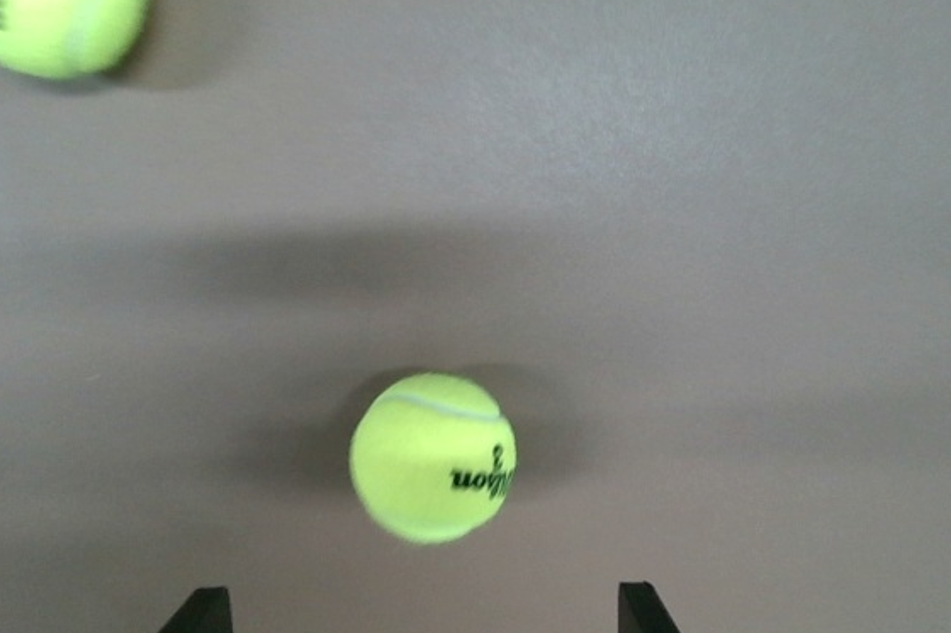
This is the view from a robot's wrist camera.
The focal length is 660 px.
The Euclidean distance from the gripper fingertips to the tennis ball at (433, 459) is 3.6 in.
